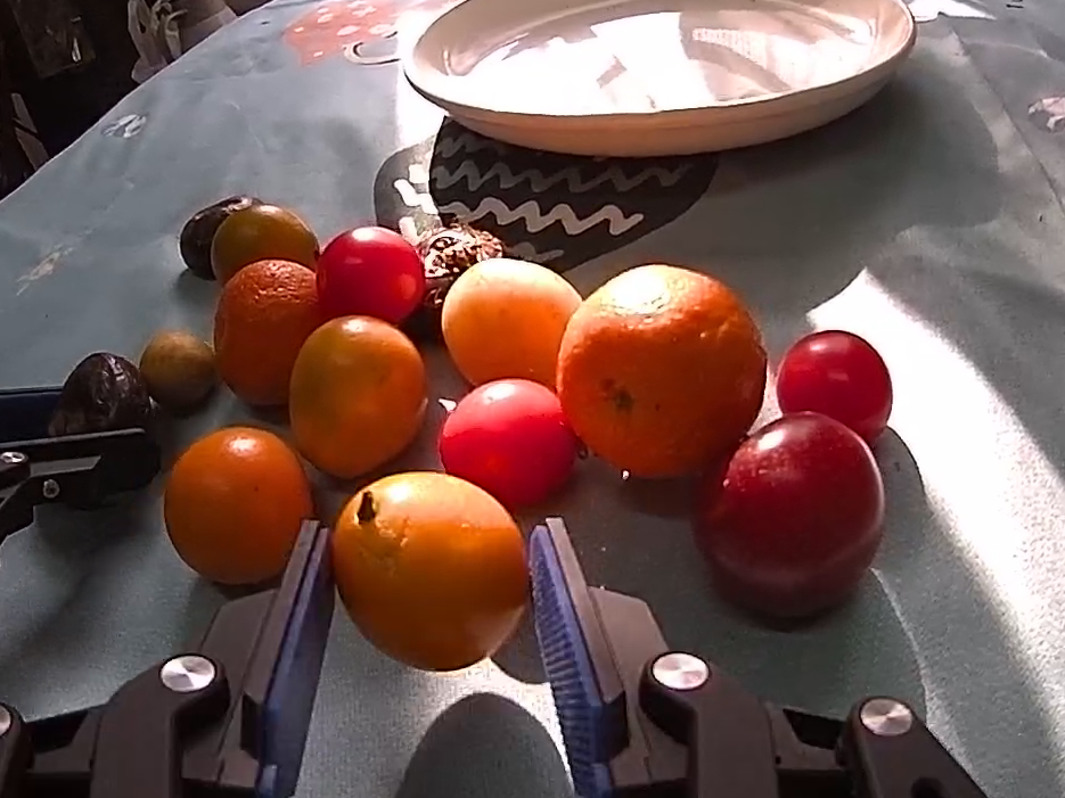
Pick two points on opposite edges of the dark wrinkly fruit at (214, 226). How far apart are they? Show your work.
Physical span ≈ 3.8 cm
Edges: (188, 270), (233, 196)
Apparent span = √((233 - 188)² + (270 - 196)²) = 87 px
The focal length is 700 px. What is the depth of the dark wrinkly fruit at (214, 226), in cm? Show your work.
Depth = focal length × physical span / apparent span = 700 × 3.8 / 87 = 30.6 cm
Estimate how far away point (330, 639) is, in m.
0.15
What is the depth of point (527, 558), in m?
0.12
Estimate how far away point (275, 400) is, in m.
0.21
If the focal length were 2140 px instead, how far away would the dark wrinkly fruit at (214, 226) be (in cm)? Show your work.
Depth = focal length × physical span / apparent span = 2140 × 3.8 / 87 = 93.5 cm
